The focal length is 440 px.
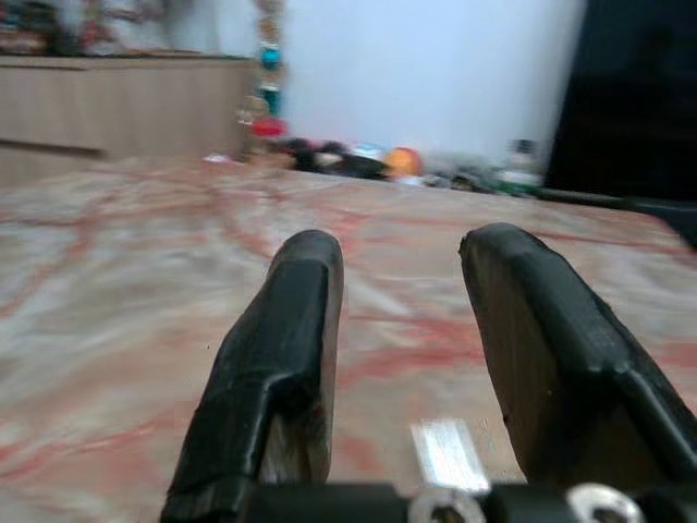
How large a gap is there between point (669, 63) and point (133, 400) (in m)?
1.070

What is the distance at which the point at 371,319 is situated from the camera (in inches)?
13.40

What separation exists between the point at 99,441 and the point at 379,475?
0.476 ft

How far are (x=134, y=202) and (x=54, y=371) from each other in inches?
13.93

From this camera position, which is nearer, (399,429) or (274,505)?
(274,505)

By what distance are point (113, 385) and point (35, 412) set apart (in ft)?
0.130

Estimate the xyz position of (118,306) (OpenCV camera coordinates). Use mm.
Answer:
(-183, 36, 343)

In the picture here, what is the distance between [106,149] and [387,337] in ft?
2.622

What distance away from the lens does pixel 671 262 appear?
0.471 metres

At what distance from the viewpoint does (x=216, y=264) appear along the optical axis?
0.414 meters

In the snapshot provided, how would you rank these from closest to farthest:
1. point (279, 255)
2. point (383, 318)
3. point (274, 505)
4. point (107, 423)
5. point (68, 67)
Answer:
1. point (274, 505)
2. point (279, 255)
3. point (107, 423)
4. point (383, 318)
5. point (68, 67)

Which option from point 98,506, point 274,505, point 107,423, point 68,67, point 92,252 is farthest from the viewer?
point 68,67

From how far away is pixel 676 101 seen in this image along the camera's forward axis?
87.6 centimetres

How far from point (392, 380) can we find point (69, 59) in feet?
2.948

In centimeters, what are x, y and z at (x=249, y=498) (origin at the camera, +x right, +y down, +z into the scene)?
(-1.2, 2.9, 5.4)

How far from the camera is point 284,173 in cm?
78.4

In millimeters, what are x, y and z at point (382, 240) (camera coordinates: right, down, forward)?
(36, -22, 487)

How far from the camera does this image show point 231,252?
1.445ft

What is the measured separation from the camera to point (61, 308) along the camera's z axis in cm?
33.7

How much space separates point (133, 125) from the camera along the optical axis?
90.9 cm

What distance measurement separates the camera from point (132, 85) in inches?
35.02

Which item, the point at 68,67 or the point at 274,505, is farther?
the point at 68,67

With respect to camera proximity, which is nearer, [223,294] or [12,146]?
[223,294]
